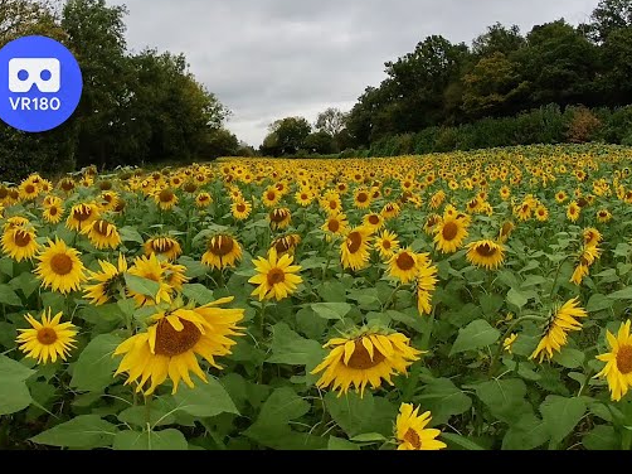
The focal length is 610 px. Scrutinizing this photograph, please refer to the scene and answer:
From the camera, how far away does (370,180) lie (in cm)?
574

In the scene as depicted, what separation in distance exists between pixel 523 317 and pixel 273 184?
3757 mm

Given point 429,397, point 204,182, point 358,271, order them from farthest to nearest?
1. point 204,182
2. point 358,271
3. point 429,397

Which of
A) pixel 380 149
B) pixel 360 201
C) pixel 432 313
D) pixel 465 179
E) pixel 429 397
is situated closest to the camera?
pixel 429 397

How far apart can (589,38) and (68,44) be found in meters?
22.3

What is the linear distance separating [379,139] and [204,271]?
848 inches

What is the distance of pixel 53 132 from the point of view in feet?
51.6

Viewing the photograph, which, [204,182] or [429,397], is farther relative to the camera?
[204,182]

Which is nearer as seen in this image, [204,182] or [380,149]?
[204,182]

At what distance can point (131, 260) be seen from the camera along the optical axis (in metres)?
2.08

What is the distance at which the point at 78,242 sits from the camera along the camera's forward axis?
8.26 ft

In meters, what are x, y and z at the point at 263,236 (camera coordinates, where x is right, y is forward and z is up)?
(-0.26, 3.08, 0.00)

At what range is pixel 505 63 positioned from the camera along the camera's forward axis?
26.9 meters

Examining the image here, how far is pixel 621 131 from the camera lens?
17360mm

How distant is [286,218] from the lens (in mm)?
2769

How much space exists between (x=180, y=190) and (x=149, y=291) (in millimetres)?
3770

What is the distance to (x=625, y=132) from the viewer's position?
56.6 feet

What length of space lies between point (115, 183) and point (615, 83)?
2046cm

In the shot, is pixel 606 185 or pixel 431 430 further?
pixel 606 185

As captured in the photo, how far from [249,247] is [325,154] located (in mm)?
14296

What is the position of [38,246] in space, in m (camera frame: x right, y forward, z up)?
(-1.07, 2.38, -0.04)

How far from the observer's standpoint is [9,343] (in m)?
1.99

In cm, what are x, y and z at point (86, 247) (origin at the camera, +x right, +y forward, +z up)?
(-90, 241, -4)
